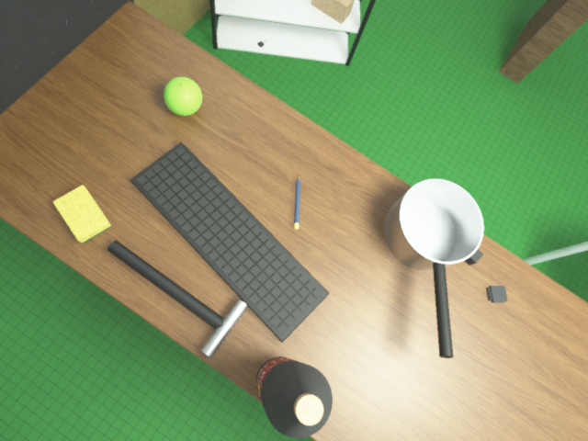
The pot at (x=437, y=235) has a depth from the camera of 0.849 metres.
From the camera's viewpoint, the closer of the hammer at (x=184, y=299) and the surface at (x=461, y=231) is the hammer at (x=184, y=299).
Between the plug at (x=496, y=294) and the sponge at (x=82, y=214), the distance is 0.838 metres.
